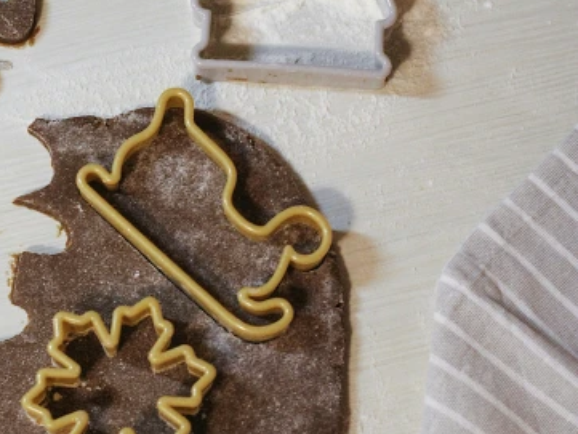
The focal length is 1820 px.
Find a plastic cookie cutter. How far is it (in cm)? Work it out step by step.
Position in the image: (232, 213)
Edge pixels: (124, 143), (290, 306)
Span in the image = sqrt((290 - 124)^2 + (306 - 143)^2) = 233 px
Real span ≈ 8.4 cm
Distance from the camera = focal length * real span / span in the image = 1820 * 8.4 / 233 = 65.6 cm
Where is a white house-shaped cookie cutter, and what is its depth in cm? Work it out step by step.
Position in the image: (295, 56)
Edge pixels: (197, 23), (396, 10)
Span in the image = sqrt((396 - 197)^2 + (23 - 10)^2) = 199 px
Real span ≈ 7.6 cm
Distance from the camera = focal length * real span / span in the image = 1820 * 7.6 / 199 = 69.5 cm
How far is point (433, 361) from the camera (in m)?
0.652
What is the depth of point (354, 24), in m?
0.701
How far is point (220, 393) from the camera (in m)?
0.645
